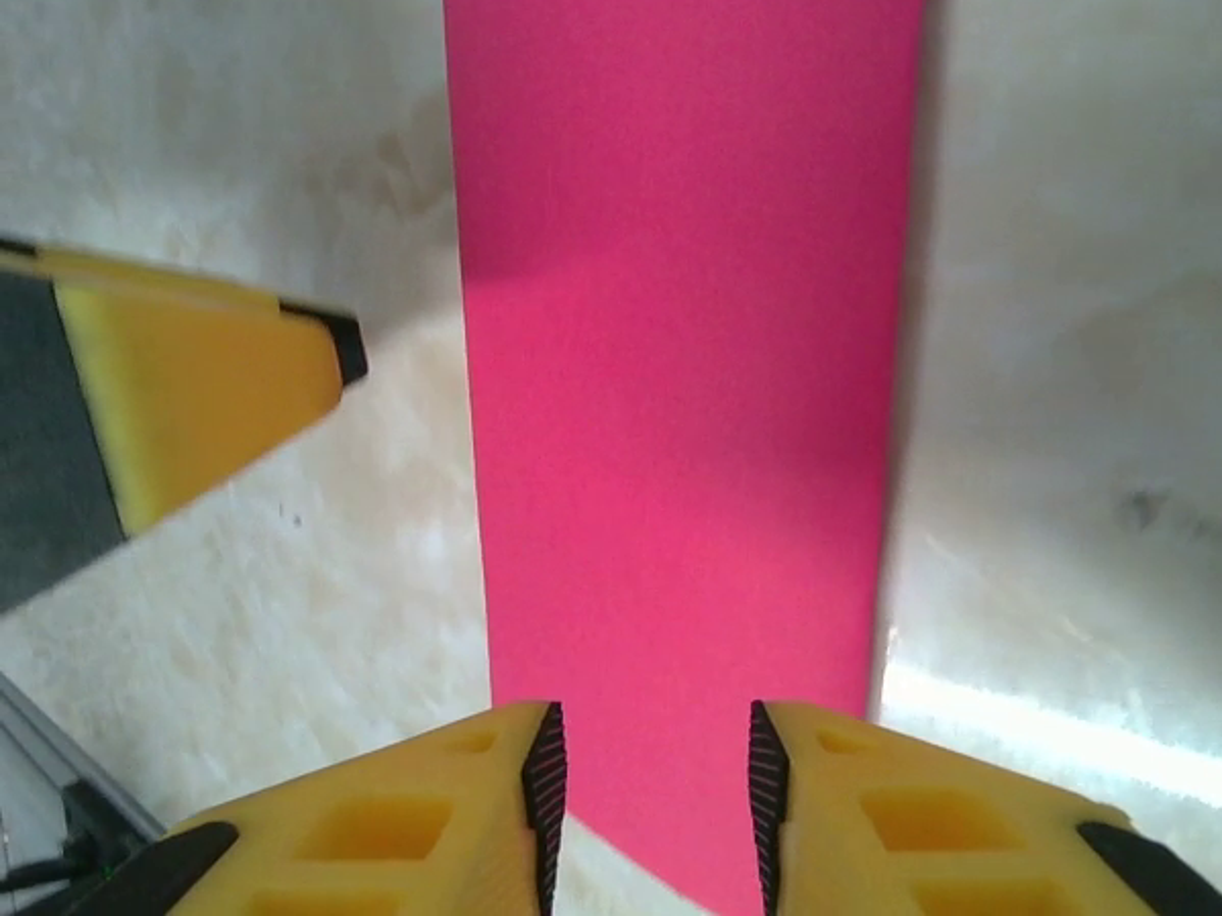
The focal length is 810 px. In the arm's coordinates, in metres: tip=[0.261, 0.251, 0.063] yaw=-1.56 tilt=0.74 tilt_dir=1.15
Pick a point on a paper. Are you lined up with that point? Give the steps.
Paper: at (684, 345)
Spot straight below the gripper: (860, 604)
Gap right in the image ≈ -0.036 m
Gap up in the image ≈ 0.041 m
Image right, in the arm's axes = (cos(yaw), sin(yaw)) = (cos(-1.56), sin(-1.56)) = (0.011, -1.000)
Image up, in the arm's axes = (-sin(yaw), cos(yaw)) = (1.000, 0.011)
Move = gap right × image right + gap up × image up = -0.036 × (0.011, -1.000) + 0.041 × (1.000, 0.011) = (0.041, 0.036) m
Goal = tip + move = (0.261, 0.251) + (0.041, 0.036) = (0.302, 0.287) m
Length of the move = √(0.041² + 0.036²) = 0.055 m
Lined up (within 0.02 m)? 0.055 ≥ 0.02, so no
